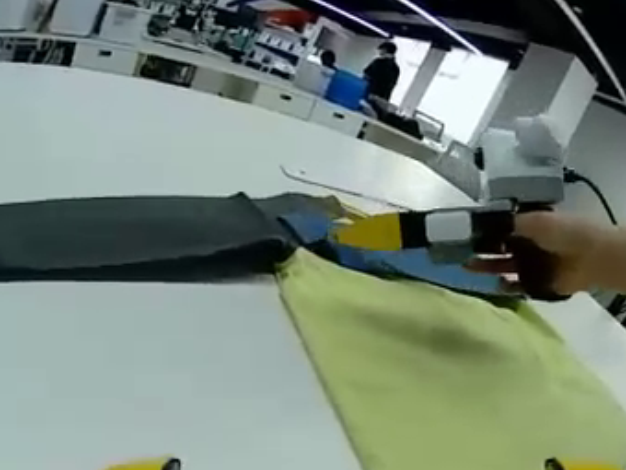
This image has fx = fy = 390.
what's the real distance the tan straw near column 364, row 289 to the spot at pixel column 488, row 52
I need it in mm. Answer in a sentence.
I can't tell, because I don't see any tan straw.
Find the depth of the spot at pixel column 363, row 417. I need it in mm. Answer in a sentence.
From where the picture was taken, the spot at pixel column 363, row 417 is about 193 mm away.
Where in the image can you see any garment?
column 452, row 373
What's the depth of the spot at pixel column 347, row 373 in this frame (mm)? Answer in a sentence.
The z-distance from the camera to the spot at pixel column 347, row 373 is 222 mm.
